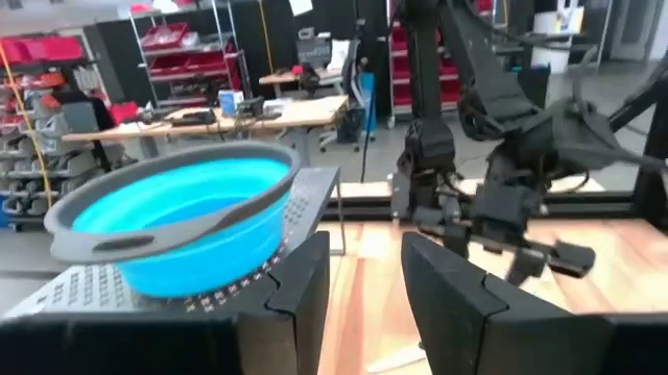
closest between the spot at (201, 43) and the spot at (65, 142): The spot at (65, 142).
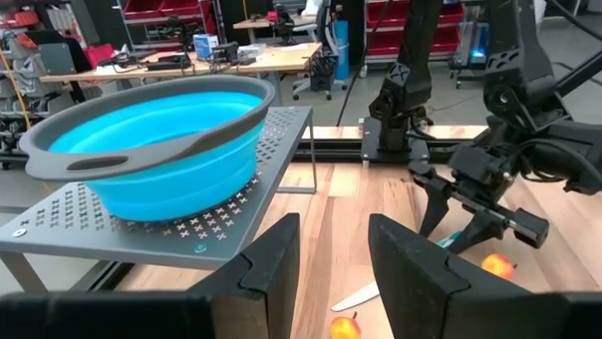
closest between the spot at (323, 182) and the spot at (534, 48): The spot at (534, 48).
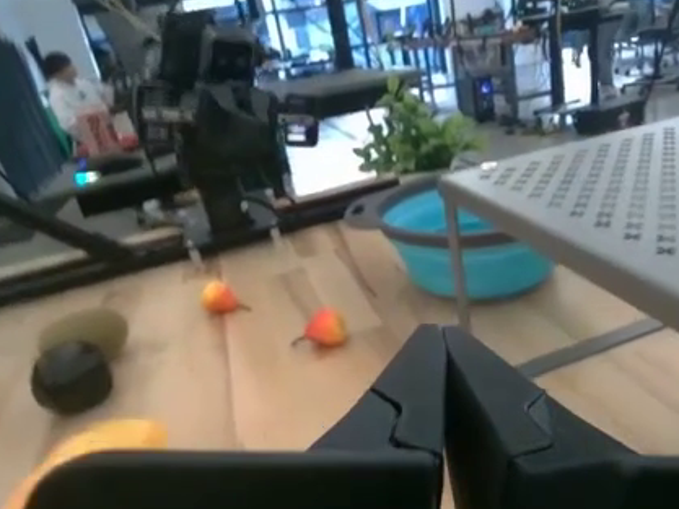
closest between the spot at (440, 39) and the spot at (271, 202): The spot at (271, 202).
